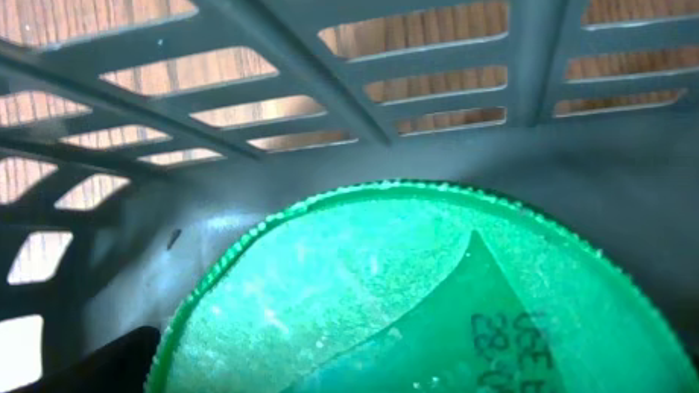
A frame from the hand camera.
Between the point at x=655, y=380 and the point at x=447, y=135, how far is it (centimetres)? A rough figure will do. Write numbers in words.
Eight centimetres
Looking from the camera, how much further away is the point at x=85, y=172 than the point at x=655, y=380 (centimetres)? A rough figure will do. Write numbers in words.
Seven centimetres
hey which is further back, the point at x=509, y=252 or the point at x=447, y=135
The point at x=447, y=135
I want to know how far the point at x=322, y=6 is from the point at x=18, y=11. (in centimetres) A rough figure will do. Write numbers in words.
Twenty-one centimetres
How far from the point at x=509, y=252 is the point at x=85, y=172 (centimetres)? A rough figure will do. Write numbers in words.
Eleven centimetres
